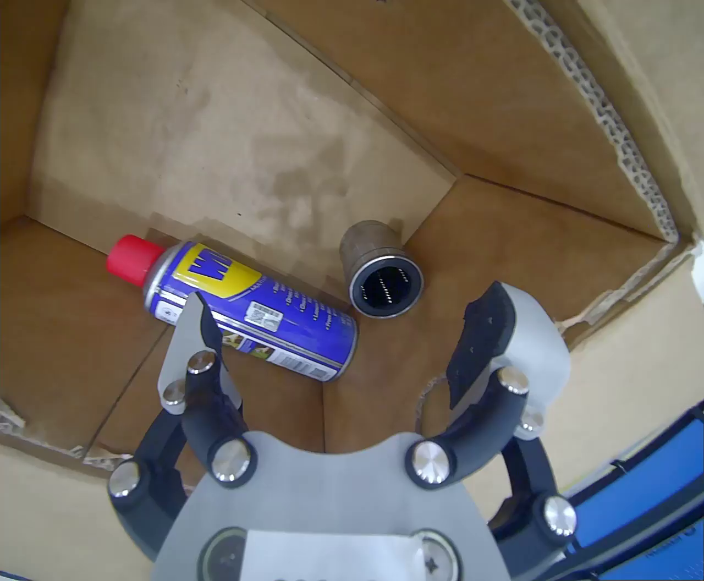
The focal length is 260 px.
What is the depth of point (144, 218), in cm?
21.2
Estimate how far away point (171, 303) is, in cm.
18.2
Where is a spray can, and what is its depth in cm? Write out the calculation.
Location: (262, 317)
Endpoints: (110, 253), (354, 349)
Apparent size = sqrt((354 - 110)**2 + (349 - 253)**2) = 262 px
Actual size ~ 19.9 cm
Depth = focal length * actual size / apparent size = 260 * 19.9 / 262 = 19.7 cm
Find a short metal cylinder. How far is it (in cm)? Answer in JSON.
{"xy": [385, 283], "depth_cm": 19.9}
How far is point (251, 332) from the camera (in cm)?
19.9
